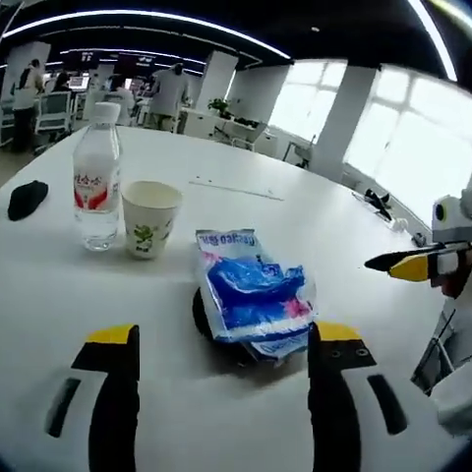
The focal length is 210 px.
**What does the paper cup at (148, 219) measure lengthwise (mm)? Tell me briefly.**
Somewhere around 97 mm.

**Give me the depth of the paper cup at (148, 219). (in mm) Tell me briefly.**
It's roughly 213 mm from the lens.

**For this image, determine the depth of the thin flat strip at (236, 187). (in mm) Tell me briefly.**
It's 552 mm away.

